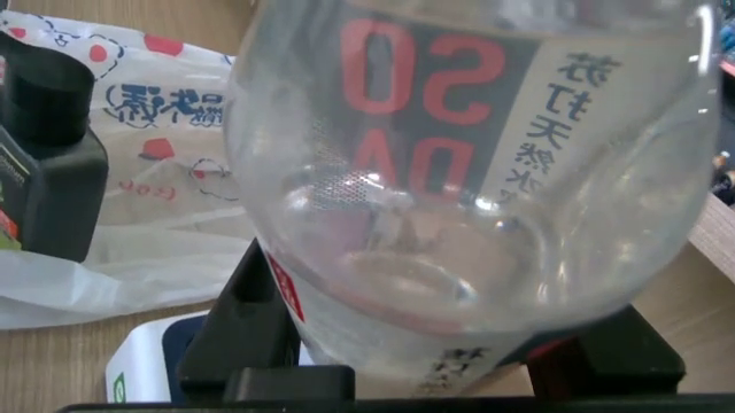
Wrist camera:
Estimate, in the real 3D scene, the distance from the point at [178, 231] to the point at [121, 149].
9.1 cm
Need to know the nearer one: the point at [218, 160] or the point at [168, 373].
the point at [168, 373]
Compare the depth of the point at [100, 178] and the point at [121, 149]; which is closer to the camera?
the point at [100, 178]
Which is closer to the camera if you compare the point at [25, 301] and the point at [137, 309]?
the point at [25, 301]
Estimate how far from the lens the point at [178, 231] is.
30.8 cm
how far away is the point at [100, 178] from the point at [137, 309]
8.2 cm
